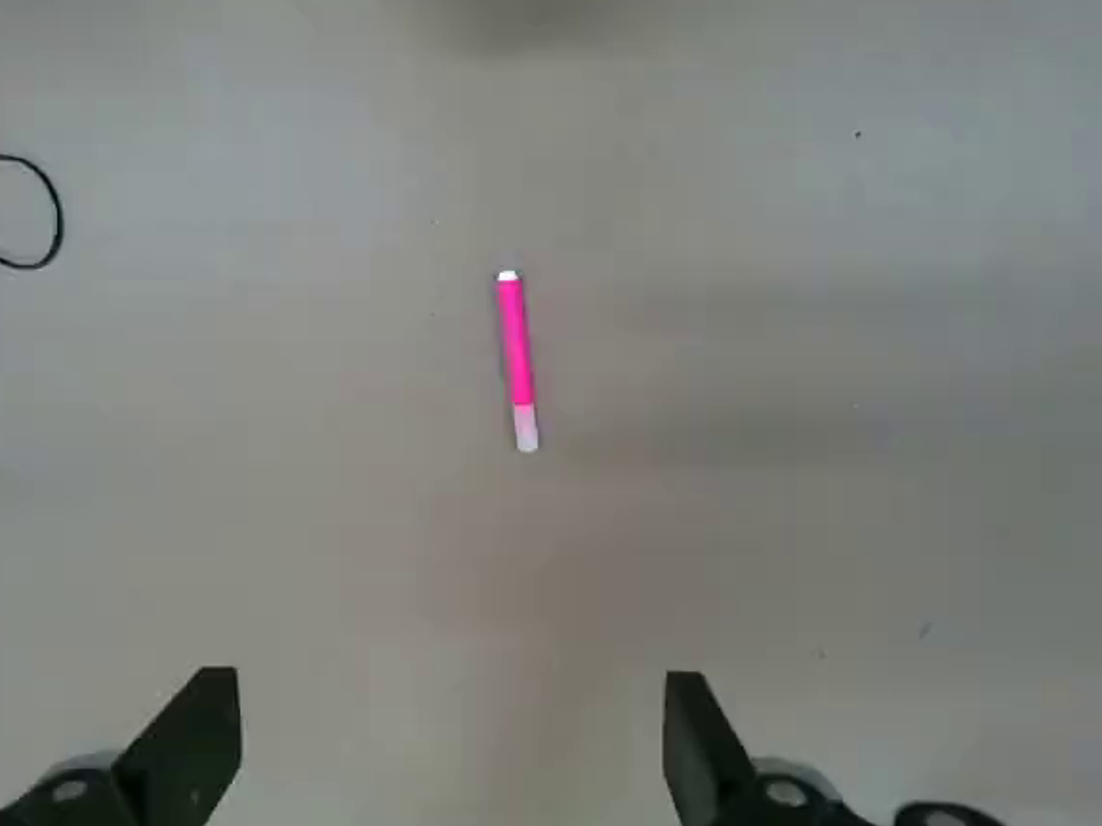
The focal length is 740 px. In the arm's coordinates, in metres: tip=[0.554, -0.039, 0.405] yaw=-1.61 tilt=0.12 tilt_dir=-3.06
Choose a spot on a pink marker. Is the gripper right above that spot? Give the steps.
Pink marker: at (511, 294)
Where the gripper would land: (485, 379)
Gap right in the picture ≈ 0.019 m
Gap up in the picture ≈ 0.062 m
Picture right, in the arm's axes = (cos(yaw), sin(yaw)) = (cos(-1.61), sin(-1.61)) = (-0.039, -0.999)
Picture up, in the arm's axes = (-sin(yaw), cos(yaw)) = (0.999, -0.039)
Move = gap right × picture right + gap up × picture up = 0.019 × (-0.039, -0.999) + 0.062 × (0.999, -0.039) = (0.061, -0.021) m
New position = tip + move = (0.554, -0.039) + (0.061, -0.021) = (0.615, -0.060) m
Distance to move = √(0.061² + (-0.021)²) = 0.065 m
Lined up (within 0.02 m)? 0.065 ≥ 0.02, so no
